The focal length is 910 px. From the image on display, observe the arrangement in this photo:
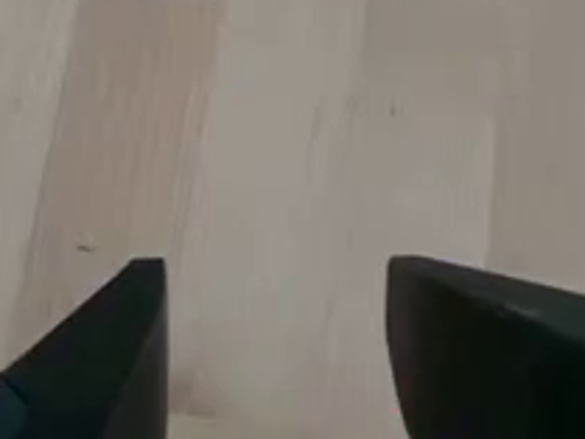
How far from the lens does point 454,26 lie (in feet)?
1.010

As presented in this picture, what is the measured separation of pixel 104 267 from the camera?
28.0 centimetres

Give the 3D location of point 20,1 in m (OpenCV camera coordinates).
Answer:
(-0.091, -0.073, 0.293)

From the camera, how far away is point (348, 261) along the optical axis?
0.289 m

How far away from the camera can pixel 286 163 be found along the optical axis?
0.292m

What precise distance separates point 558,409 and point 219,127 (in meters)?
0.224

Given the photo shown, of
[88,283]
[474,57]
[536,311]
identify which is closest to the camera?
[536,311]

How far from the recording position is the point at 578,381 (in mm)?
74

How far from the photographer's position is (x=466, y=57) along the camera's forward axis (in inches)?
12.06

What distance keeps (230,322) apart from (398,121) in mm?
85

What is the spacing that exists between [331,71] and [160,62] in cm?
5.6

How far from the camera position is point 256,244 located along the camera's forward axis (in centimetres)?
28.6

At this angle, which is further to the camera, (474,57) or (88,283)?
(474,57)

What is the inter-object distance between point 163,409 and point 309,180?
20.0cm

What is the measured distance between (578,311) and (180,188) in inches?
8.33

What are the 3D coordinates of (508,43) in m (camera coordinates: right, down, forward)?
(0.071, -0.059, 0.309)

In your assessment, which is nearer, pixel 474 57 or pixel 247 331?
pixel 247 331

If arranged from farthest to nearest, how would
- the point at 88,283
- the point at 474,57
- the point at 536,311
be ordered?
the point at 474,57 > the point at 88,283 > the point at 536,311

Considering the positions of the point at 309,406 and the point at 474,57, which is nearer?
the point at 309,406

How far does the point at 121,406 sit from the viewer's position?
0.071 meters

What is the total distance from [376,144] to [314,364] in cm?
7.3

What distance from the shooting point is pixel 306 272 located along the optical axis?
0.940 ft

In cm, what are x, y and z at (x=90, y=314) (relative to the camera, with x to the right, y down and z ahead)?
(-2.0, 0.9, 8.8)
